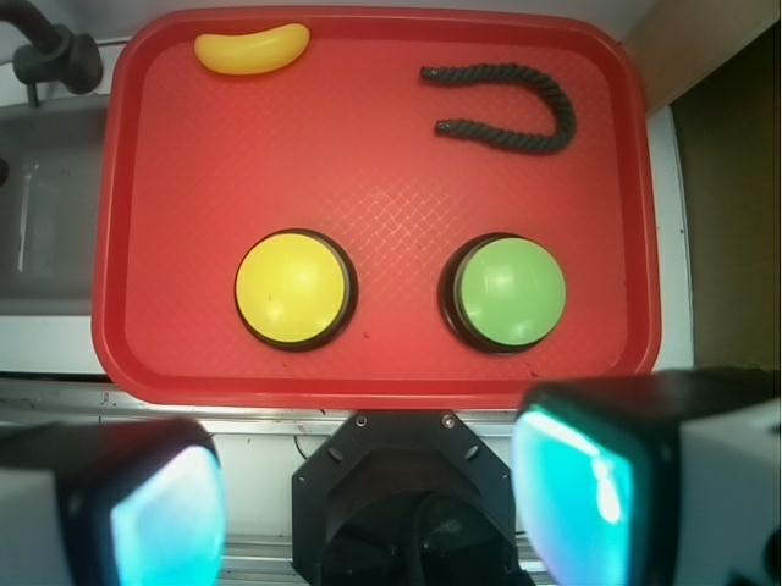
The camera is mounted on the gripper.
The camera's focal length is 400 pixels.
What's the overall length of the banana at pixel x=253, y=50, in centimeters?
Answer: 8.6 centimeters
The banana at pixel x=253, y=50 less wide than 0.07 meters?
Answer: Yes
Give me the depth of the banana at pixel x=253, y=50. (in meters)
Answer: 0.289 meters
